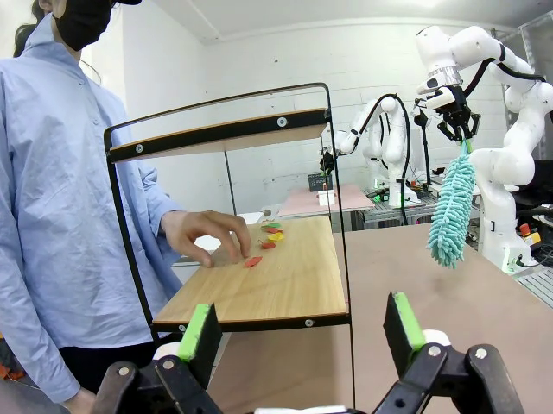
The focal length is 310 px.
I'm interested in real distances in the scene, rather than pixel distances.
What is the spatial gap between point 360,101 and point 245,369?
3449mm

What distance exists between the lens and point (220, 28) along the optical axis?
9.948 feet

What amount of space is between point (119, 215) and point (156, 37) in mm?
2615

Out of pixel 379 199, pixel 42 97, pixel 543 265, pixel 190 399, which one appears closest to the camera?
pixel 190 399

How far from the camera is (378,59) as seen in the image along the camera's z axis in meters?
3.243

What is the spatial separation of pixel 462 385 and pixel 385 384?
33.8cm

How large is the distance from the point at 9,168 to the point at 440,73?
0.903 m

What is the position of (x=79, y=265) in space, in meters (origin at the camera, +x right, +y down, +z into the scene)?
(-0.293, 0.079, 0.395)

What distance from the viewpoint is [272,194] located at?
3.652 meters

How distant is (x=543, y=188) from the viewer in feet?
6.739

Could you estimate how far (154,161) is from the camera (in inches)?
84.88

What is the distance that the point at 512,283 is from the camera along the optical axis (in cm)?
51.2

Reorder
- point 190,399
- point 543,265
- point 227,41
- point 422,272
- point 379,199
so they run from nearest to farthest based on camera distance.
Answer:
point 190,399 < point 422,272 < point 543,265 < point 379,199 < point 227,41

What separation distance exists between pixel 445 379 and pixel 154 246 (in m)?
0.576

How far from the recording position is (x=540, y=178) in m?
2.074

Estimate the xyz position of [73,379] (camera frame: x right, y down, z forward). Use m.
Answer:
(-0.293, 0.242, 0.334)

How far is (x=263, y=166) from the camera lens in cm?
360.2

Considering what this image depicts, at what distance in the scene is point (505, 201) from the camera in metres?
0.766

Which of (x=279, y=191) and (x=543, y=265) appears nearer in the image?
(x=543, y=265)

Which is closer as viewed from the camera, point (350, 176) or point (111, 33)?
point (111, 33)

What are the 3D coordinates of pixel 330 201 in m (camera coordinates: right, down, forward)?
(0.351, -0.067, 2.014)

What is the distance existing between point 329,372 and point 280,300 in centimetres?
18.3

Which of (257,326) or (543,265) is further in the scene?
(543,265)
